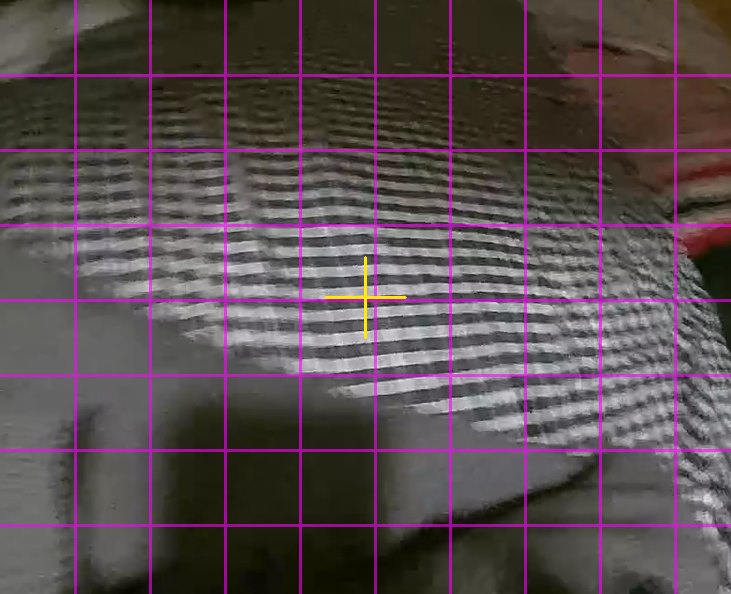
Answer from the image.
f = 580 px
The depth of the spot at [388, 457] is 22.9 cm.
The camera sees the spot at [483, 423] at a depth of 26.3 cm.
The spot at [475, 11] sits 60.2 cm from the camera.
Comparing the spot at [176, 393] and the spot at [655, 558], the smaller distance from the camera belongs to the spot at [176, 393].
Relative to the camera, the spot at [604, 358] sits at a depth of 33.5 cm.
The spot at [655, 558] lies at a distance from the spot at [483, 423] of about 11.7 cm.
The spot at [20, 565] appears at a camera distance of 14.5 cm.
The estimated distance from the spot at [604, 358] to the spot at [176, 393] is 25.4 cm.
